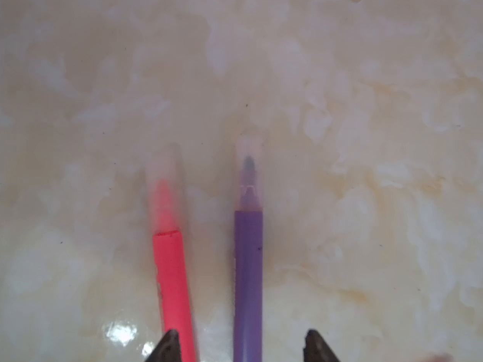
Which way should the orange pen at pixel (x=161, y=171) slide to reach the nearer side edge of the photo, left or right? left
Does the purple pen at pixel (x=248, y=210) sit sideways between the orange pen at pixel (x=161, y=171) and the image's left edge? no
